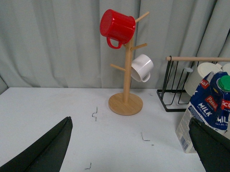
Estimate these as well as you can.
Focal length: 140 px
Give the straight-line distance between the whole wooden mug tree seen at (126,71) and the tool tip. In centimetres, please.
35.8
